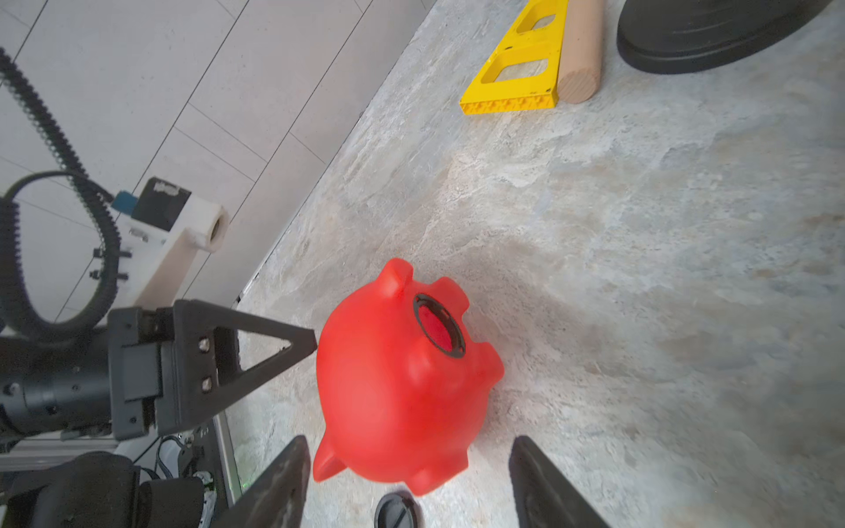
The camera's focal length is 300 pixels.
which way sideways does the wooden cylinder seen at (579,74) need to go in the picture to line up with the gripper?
left
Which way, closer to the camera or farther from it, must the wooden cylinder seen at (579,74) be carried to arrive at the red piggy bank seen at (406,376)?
closer
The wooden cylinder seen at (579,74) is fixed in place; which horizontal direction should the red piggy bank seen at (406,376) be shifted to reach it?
right
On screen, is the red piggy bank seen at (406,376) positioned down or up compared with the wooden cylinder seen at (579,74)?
down
